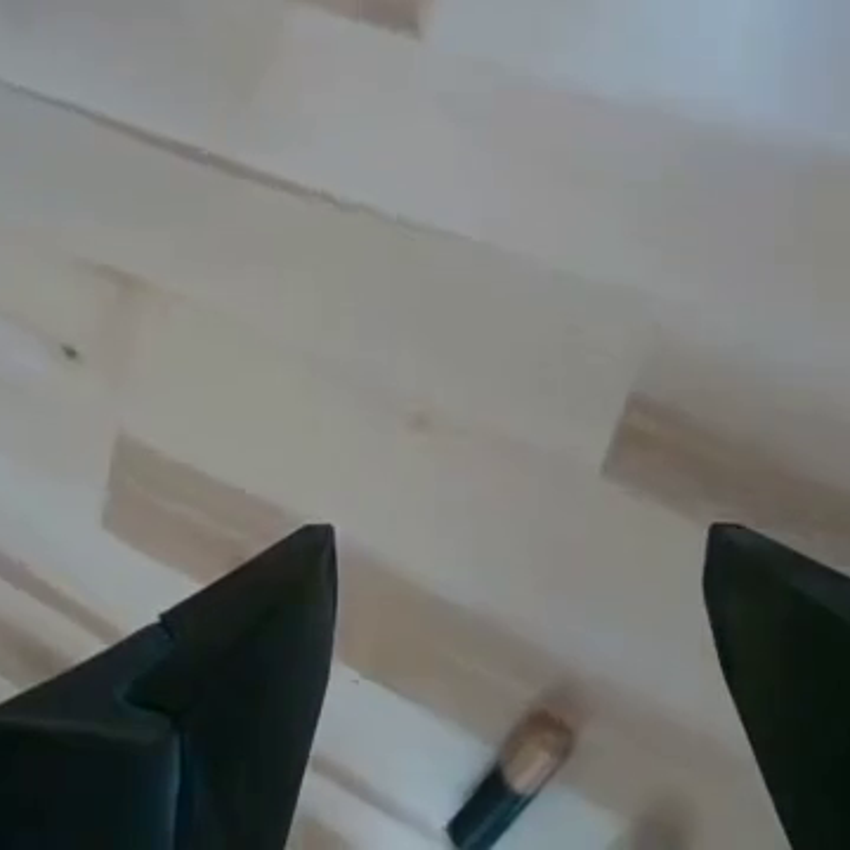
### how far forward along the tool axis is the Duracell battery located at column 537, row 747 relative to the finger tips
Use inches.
3.1 in.

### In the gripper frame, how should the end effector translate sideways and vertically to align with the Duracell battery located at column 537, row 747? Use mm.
Right 17 mm / down 106 mm.

